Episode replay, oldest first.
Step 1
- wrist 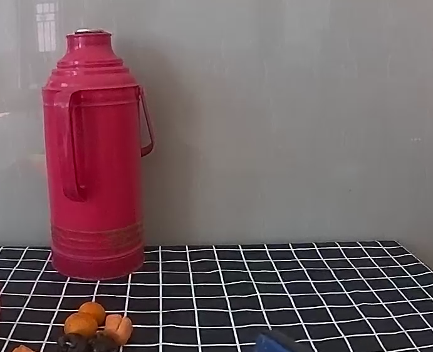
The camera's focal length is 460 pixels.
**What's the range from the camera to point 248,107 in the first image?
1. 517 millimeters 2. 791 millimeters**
2.

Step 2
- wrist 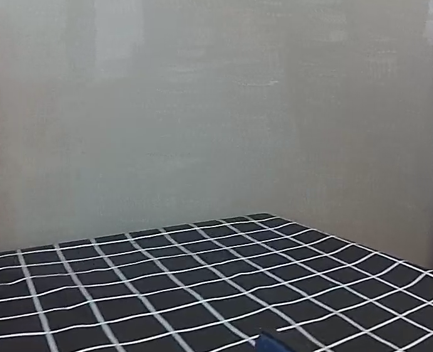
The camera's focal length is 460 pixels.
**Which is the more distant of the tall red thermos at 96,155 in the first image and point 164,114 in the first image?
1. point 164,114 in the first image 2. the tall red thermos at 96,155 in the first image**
1.

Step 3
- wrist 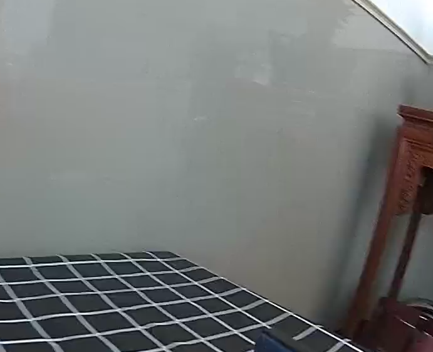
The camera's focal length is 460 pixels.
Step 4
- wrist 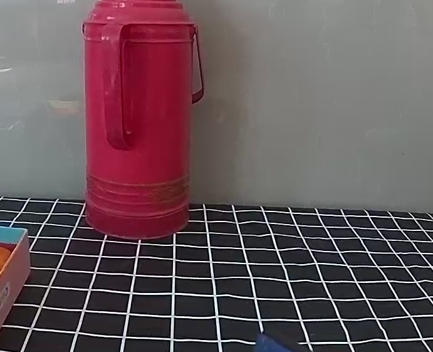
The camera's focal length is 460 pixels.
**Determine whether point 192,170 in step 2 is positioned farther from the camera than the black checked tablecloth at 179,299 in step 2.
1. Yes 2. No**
1.

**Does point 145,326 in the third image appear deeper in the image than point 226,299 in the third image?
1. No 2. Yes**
1.

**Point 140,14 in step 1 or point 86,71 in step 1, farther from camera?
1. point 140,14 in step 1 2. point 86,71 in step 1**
1.

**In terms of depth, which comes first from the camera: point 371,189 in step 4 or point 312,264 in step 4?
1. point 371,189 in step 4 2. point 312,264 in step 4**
2.

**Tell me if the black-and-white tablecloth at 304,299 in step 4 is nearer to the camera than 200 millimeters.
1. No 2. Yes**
1.

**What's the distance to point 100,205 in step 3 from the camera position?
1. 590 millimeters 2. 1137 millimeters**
1.

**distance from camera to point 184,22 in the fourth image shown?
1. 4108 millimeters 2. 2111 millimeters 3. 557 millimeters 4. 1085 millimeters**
3.

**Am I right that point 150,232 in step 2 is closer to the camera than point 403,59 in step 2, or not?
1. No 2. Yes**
2.

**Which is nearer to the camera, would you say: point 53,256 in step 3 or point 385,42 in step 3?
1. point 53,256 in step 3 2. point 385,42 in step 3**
1.

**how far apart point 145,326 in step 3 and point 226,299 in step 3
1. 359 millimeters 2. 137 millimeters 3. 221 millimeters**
2.

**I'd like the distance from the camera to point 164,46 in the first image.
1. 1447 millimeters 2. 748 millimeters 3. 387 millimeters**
2.

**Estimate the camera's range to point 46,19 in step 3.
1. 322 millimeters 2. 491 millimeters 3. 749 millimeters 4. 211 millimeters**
2.

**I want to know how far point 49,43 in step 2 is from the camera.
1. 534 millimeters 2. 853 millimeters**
1.

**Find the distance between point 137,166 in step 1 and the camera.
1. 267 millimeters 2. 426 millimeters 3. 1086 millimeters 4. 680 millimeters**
4.

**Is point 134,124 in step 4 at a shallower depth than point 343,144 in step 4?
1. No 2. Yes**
2.

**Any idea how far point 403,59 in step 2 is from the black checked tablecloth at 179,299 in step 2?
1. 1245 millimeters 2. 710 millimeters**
2.

